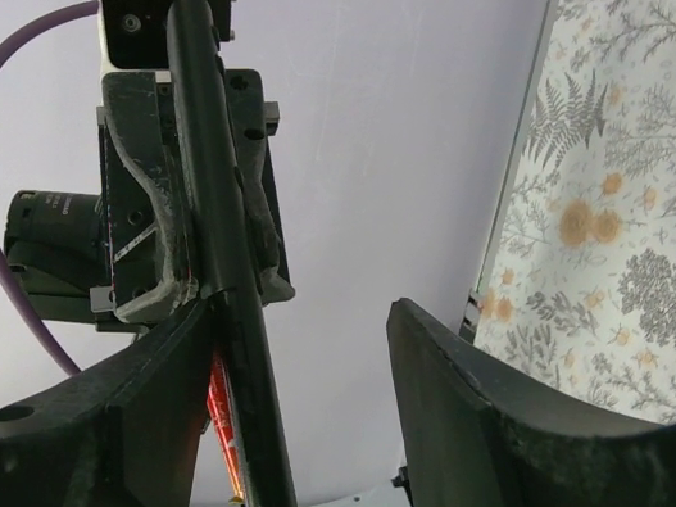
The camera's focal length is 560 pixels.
Pixel 152,352 is at a depth of 10 cm.
Pixel 563,87 is at a depth of 58 cm.
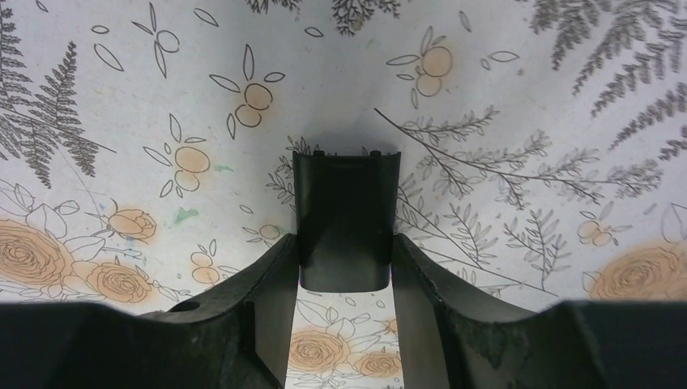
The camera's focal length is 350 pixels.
Pixel 269,301 is at a depth of 9 cm.
Pixel 445,108 is at a depth of 12 cm.
